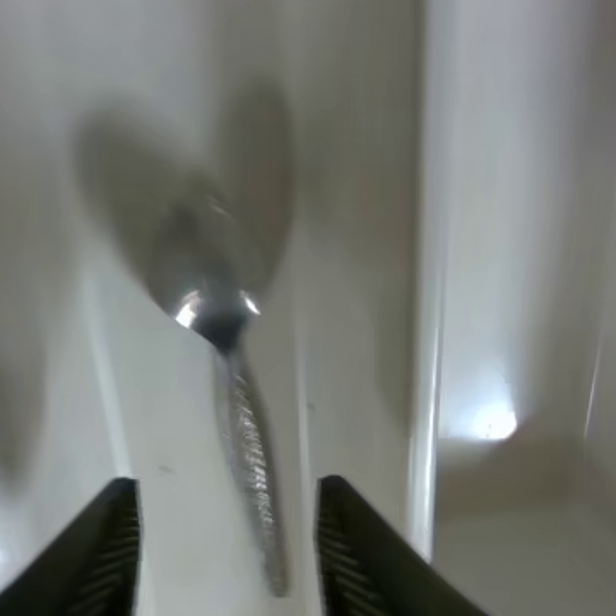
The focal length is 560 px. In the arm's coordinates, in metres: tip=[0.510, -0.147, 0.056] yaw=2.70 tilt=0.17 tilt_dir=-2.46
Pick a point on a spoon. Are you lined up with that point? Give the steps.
Spoon: at (228, 368)
Spot straight below the gripper: (214, 373)
Gap right in the picture ≈ 0.004 m
Gap up in the picture ≈ 0.002 m
Picture right, in the arm's axes = (cos(yaw), sin(yaw)) = (cos(2.70), sin(2.70)) = (-0.904, 0.427)
Picture up, in the arm's axes = (-sin(yaw), cos(yaw)) = (-0.427, -0.904)
Move = gap right × picture right + gap up × picture up = 0.004 × (-0.904, 0.427) + 0.002 × (-0.427, -0.904) = (-0.004, 0.000) m
Target = tip + move = (0.510, -0.147) + (-0.004, 0.000) = (0.506, -0.147) m
Length of the move = √((-0.004)² + 0.000²) = 0.004 m
Lined up (within 0.02 m)? 0.004 < 0.02, so yes
